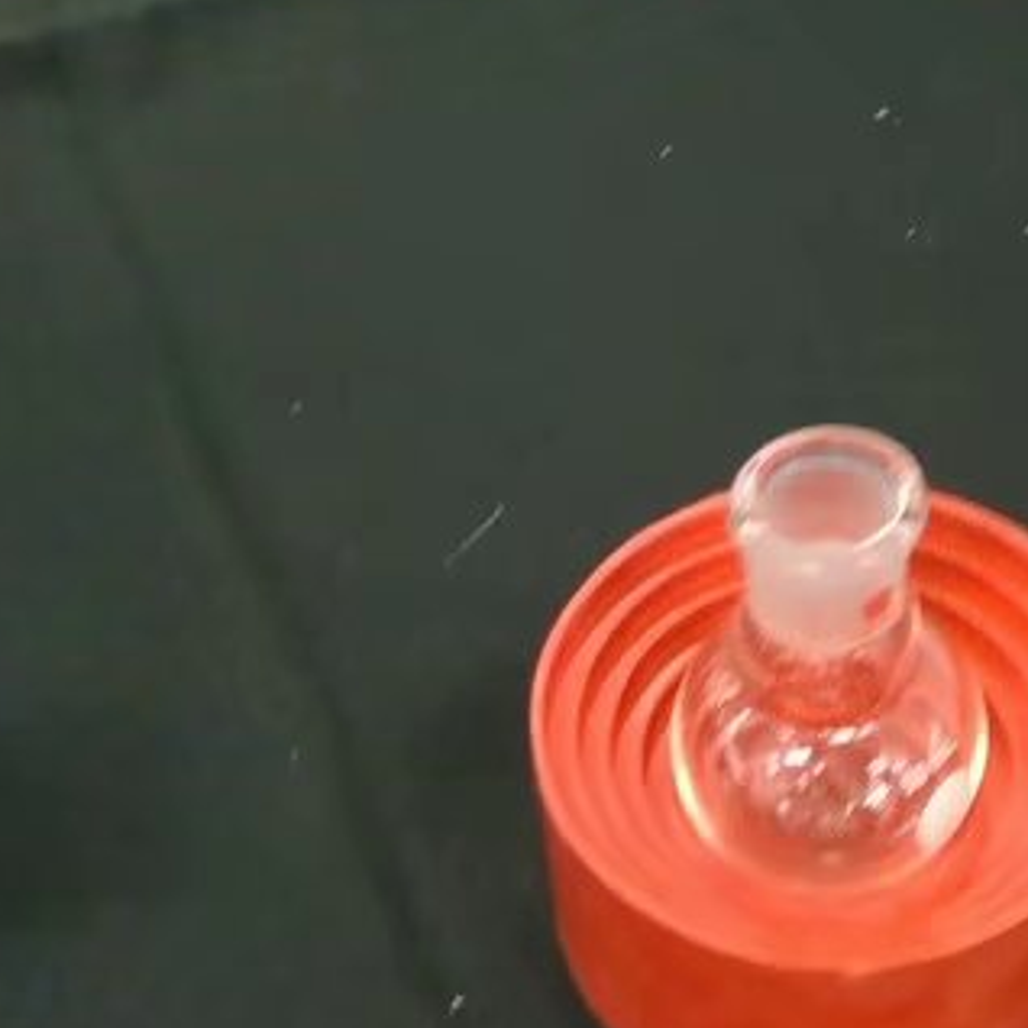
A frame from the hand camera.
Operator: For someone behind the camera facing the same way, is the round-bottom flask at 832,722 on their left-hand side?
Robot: no
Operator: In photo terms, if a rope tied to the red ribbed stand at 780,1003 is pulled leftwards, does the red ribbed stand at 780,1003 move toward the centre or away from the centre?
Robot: toward the centre
